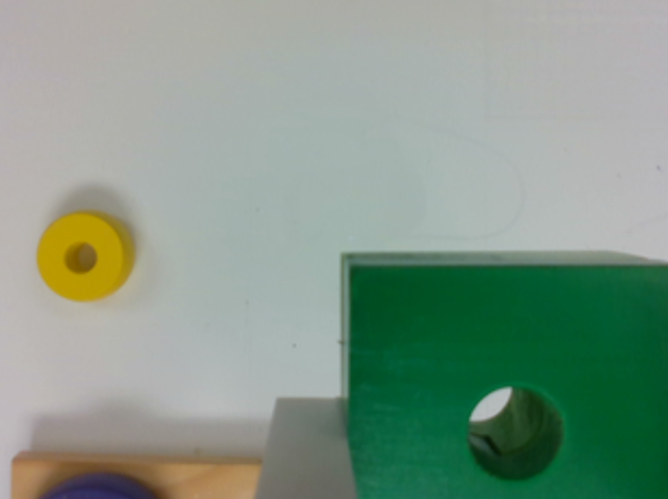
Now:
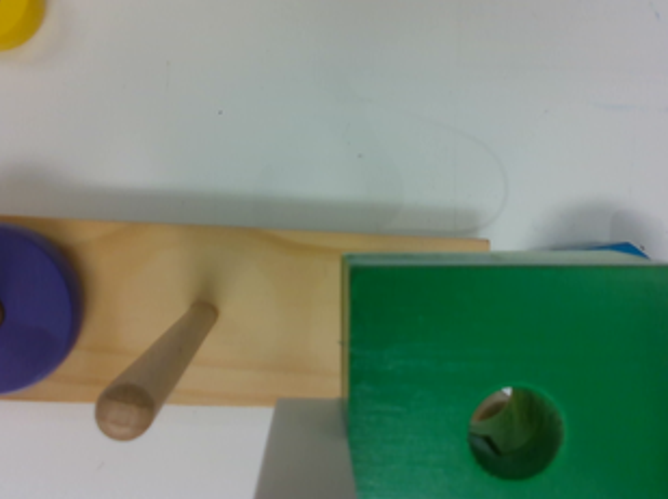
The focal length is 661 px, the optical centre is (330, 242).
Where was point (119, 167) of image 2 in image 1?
[203, 399]
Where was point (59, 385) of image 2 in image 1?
out of view
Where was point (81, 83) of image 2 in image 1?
[167, 322]
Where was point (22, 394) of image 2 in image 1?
out of view
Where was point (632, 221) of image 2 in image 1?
out of view
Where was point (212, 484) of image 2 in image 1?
out of view
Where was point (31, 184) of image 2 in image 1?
[122, 417]
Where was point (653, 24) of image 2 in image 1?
out of view
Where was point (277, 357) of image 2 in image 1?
out of view
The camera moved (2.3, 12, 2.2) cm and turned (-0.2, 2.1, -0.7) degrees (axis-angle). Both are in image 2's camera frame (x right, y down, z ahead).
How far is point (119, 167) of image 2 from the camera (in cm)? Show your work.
In image 1: (203, 399)
Lens distortion: small
Corrected for the turn = (203, 399) rotated by (0.2, -2.1, 0.7) degrees = (176, 396)
Shift in y = 396 − 167 = 229 px
Pixels from centre = 396 − 242 = 154 px
Depth = (focal length × move down − pixels from centre × move ahead) ÷ shift = (661 × 12 − 154 × 2.2) ÷ 229 = (7932 − 338.8) ÷ 229 = 7593.2 ÷ 229 = 33.2 cm
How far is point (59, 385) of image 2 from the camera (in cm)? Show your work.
In image 1: out of view, so can't triangulate
Depth ≈ 31.6 cm
